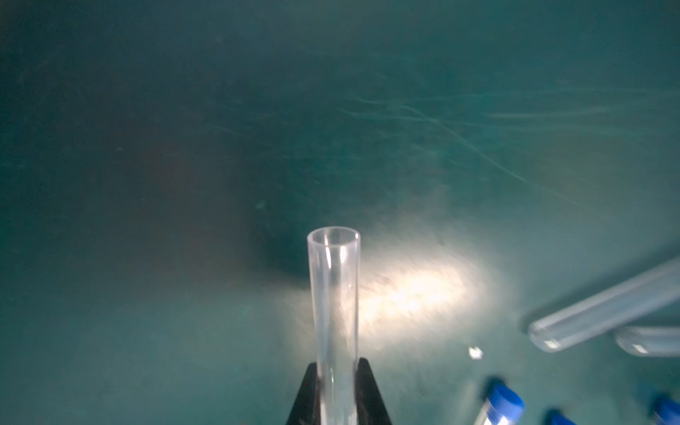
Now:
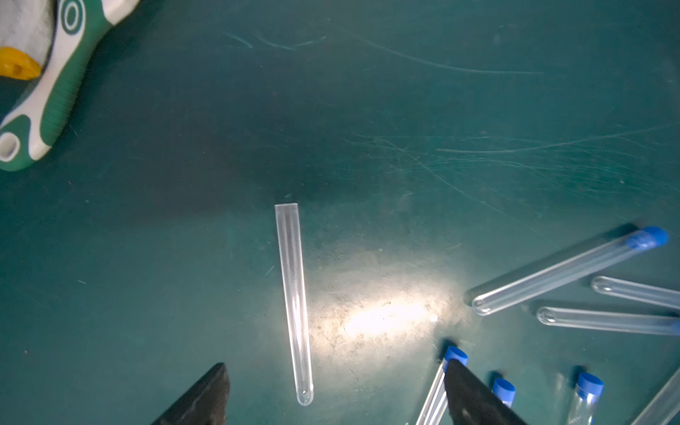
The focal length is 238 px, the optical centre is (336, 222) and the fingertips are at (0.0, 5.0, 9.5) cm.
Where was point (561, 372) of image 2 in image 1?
[639, 402]
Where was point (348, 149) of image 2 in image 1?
[348, 126]
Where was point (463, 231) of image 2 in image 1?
[519, 235]
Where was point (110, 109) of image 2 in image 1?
out of view
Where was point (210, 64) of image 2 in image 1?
out of view
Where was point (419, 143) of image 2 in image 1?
[461, 107]
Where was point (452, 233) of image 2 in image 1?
[503, 238]
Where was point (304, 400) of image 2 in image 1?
out of view
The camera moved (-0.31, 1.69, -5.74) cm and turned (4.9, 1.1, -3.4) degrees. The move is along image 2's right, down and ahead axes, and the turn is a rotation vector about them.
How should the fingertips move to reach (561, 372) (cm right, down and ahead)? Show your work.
In image 1: (639, 402)
Lens distortion: small
With the camera's turn undone = (639, 402) rotated by (-4.9, -1.1, 3.4) degrees = (637, 450)
Parallax in y = 450 − 372 = 78 px
Pixels from centre = 450 − 222 = 228 px
Depth = (focal length × move down − pixels from centre × move ahead) ÷ parallax = (238 × 1.69 − 228 × (-5.74)) ÷ 78 = (402.22 − (-1308.72)) ÷ 78 = 1710.94 ÷ 78 = 21.9 cm
Right of the camera ≈ 20.8 cm
Down from the camera ≈ 12.9 cm
Offset = (right, down, depth) − fingertips = (20.8, 12.9, 21.9) − (0.0, 5.0, 9.5) = (20.8, 7.9, 12.4) cm
Between the fingers? no
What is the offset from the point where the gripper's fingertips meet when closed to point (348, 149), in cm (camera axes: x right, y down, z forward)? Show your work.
In image 1: (348, 126)
Lens distortion: small
With the camera's turn undone = (348, 126) rotated by (-4.9, -1.1, 3.4) degrees = (348, 150)
Parallax in y = 150 − 149 = 1 px, too small to triangulate
Estimated depth ≈ 16.5 cm
Right of the camera ≈ 0.8 cm
Down from the camera ≈ -4.7 cm
Offset = (right, down, depth) − fingertips = (0.8, -4.7, 16.5) − (0.0, 5.0, 9.5) = (0.8, -9.7, 7.0) cm
Between the fingers? no
